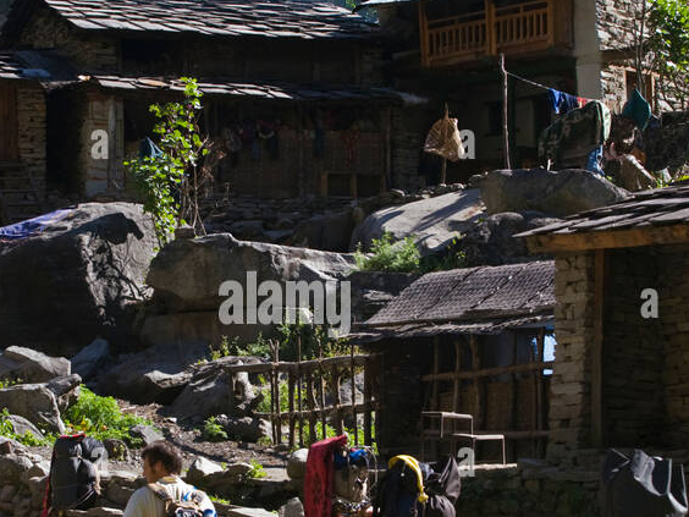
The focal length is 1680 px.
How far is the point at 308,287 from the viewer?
26080 millimetres

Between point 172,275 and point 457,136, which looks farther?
point 457,136

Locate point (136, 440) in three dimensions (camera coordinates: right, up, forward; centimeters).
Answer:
(-257, -225, 2056)

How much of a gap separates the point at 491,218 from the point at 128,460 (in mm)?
9920

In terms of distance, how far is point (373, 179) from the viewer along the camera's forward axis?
37224 millimetres

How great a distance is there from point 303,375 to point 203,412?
5.21 ft

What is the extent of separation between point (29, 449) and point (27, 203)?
15565 millimetres

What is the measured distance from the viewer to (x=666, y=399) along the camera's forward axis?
684 inches

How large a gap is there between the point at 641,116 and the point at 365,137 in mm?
7001

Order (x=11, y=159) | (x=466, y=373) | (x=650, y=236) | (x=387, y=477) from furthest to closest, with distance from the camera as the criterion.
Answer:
(x=11, y=159) > (x=466, y=373) > (x=650, y=236) > (x=387, y=477)

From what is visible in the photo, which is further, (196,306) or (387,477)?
(196,306)

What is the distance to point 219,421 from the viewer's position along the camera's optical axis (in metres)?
22.3

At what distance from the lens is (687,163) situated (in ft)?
103

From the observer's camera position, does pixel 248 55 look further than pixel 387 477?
Yes

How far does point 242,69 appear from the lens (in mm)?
37302

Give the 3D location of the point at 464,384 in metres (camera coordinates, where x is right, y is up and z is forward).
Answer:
(1.45, -1.52, 20.24)

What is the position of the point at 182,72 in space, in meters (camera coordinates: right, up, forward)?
(-3.54, 4.04, 36.81)

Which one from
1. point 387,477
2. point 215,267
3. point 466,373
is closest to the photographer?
point 387,477

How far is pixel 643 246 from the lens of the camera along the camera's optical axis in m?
17.3

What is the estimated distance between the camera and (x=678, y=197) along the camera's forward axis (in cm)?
1704

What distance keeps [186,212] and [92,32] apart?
19.0ft

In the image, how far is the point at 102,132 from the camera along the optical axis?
34.4 metres

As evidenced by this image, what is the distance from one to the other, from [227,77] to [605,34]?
818 cm
